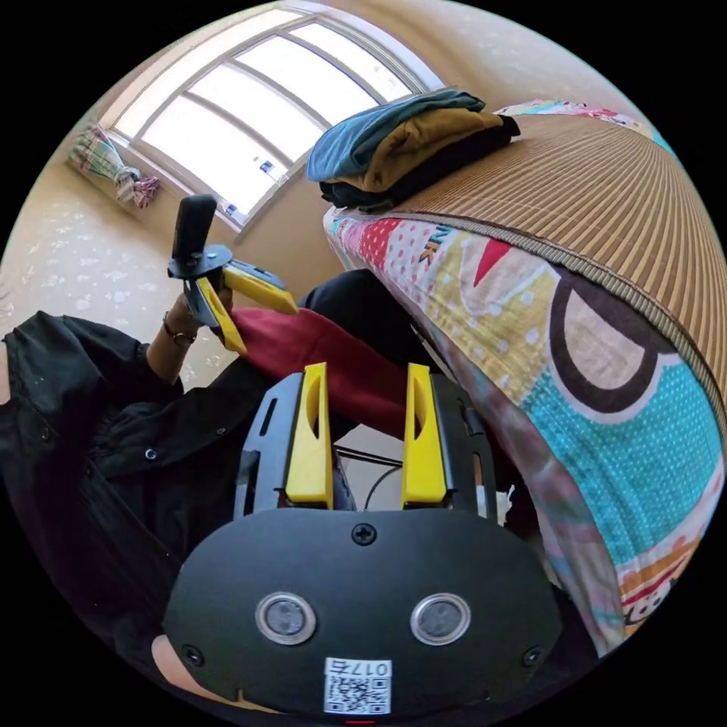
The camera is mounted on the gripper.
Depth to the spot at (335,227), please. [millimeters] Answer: Somewhere near 682 millimeters.
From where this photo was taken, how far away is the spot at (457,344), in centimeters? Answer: That's 20.8 centimeters.
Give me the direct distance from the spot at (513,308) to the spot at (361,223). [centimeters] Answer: 51.7 centimeters
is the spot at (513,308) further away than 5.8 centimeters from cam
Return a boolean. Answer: true
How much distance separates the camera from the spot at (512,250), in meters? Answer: Maybe 0.139 meters.
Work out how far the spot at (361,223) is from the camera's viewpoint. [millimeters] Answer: Approximately 494 millimeters.
